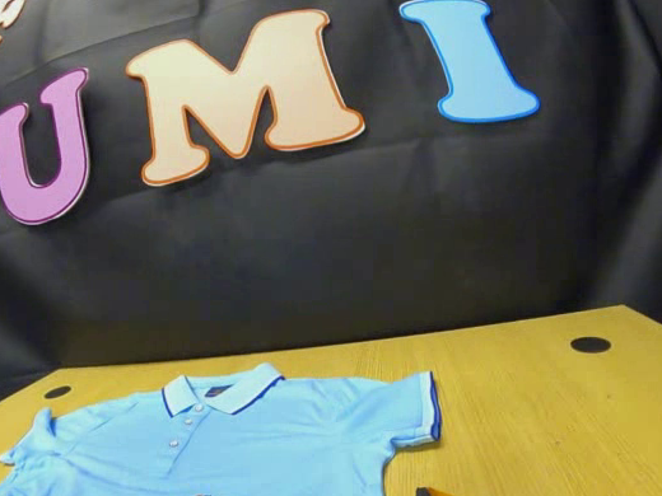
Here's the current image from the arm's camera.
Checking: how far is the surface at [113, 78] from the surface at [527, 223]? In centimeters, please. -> Approximately 74.0 centimeters
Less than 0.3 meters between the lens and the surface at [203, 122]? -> No
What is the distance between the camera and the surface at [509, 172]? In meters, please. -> Approximately 0.575 meters
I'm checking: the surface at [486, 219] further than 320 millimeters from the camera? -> Yes
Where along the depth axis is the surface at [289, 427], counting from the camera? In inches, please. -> Approximately 14.6 inches
